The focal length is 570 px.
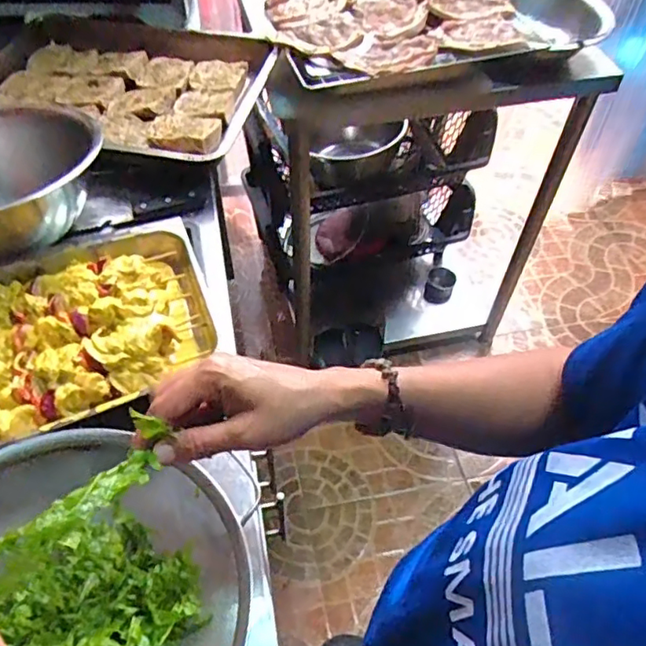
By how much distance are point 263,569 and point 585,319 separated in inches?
57.10

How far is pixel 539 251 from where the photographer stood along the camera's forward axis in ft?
5.96

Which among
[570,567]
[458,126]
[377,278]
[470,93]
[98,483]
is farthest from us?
[377,278]

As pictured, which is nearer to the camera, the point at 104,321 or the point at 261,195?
the point at 104,321

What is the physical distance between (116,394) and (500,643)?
404 mm

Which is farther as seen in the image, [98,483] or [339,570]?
[339,570]

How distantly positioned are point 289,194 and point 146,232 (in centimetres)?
68.9

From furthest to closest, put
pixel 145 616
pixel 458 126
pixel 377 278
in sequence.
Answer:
1. pixel 377 278
2. pixel 458 126
3. pixel 145 616

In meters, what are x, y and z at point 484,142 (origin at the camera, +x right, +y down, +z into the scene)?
(0.398, -0.445, 1.421)

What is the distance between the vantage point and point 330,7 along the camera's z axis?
0.90m

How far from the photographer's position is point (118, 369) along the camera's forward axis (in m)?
0.54

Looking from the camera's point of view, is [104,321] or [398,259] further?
[398,259]

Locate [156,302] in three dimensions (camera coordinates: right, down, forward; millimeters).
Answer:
(-174, -21, 593)

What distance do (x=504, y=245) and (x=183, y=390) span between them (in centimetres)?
167.2

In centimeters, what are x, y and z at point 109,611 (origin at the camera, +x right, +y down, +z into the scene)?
(-15.9, 21.5, 42.3)

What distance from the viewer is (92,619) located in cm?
41.3

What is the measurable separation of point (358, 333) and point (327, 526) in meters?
0.47

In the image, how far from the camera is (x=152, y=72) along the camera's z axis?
88.3cm

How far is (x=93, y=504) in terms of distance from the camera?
301 mm

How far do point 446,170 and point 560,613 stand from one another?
1328 millimetres

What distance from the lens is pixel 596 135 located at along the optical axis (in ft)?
6.05

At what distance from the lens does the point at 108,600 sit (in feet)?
1.40

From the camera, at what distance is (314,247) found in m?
1.64
